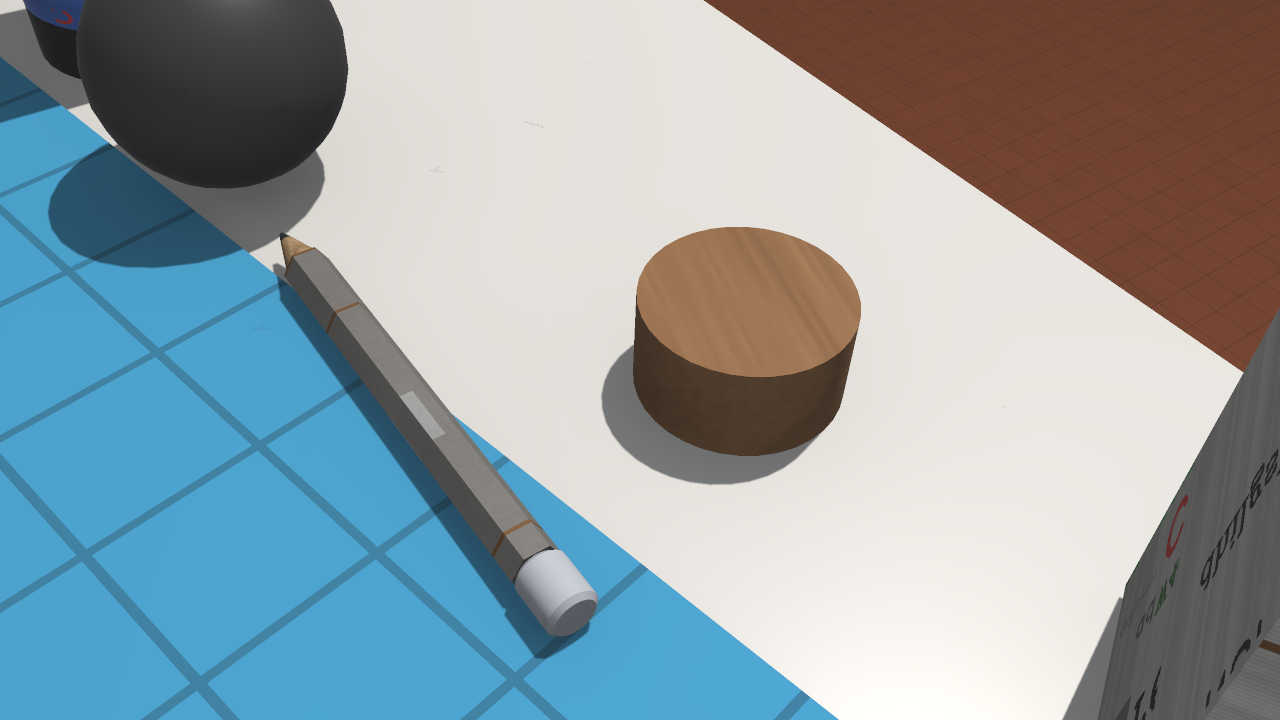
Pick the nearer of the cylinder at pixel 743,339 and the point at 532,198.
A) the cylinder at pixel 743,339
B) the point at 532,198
A
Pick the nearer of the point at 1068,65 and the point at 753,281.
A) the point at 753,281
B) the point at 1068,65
A
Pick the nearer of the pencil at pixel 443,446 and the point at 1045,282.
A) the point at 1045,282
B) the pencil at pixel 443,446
B
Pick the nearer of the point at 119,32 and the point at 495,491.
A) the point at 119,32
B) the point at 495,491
B
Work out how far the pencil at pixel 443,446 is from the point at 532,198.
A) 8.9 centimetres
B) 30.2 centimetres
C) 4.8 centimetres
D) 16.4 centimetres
A
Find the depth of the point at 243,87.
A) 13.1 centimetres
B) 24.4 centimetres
B
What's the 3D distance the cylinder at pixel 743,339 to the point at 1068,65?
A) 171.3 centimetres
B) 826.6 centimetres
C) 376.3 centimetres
A
